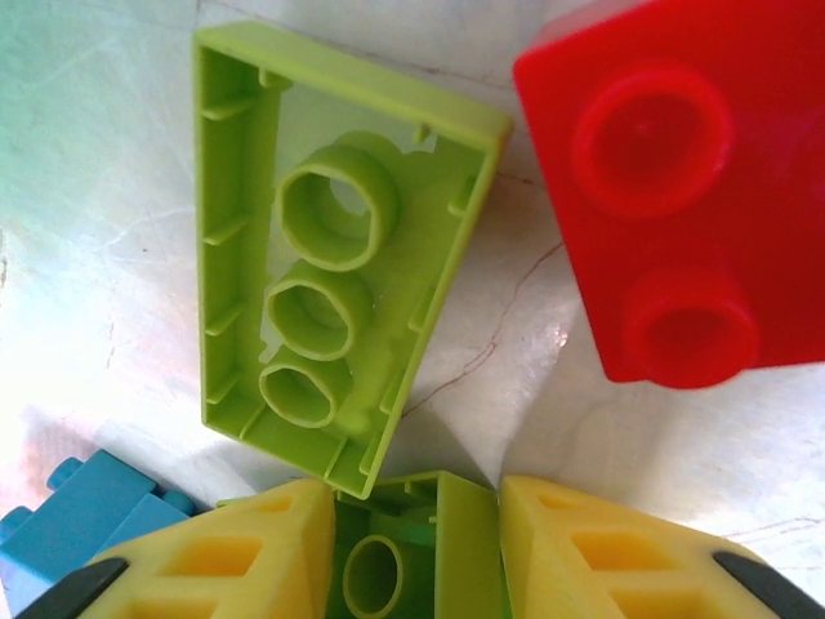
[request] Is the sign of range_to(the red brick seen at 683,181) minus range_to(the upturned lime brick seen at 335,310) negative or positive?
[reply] Negative
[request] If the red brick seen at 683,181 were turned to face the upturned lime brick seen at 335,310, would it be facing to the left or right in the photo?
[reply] Left
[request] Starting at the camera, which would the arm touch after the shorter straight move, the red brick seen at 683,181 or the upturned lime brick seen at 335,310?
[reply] The red brick
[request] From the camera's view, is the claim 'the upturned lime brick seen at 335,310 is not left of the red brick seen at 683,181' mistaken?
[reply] Yes
